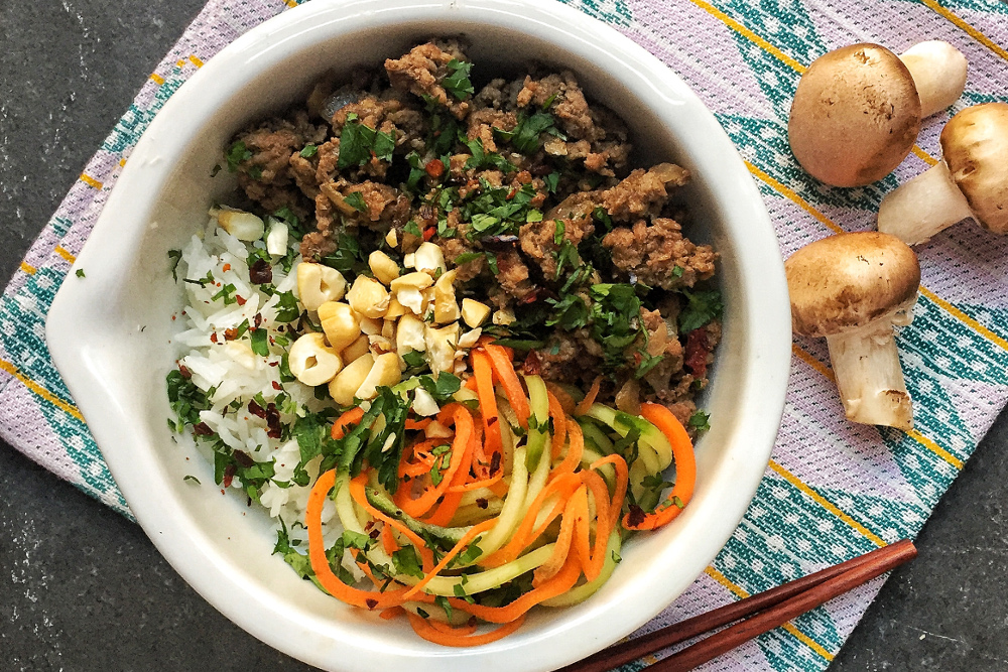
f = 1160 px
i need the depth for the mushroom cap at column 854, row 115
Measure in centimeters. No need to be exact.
32 cm

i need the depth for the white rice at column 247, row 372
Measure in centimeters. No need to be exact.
30 cm

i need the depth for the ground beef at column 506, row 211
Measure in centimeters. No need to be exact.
28 cm

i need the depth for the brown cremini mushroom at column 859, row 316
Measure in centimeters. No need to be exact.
32 cm

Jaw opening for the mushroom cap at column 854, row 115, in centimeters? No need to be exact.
4 cm

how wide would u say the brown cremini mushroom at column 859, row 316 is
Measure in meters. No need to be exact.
0.04 m

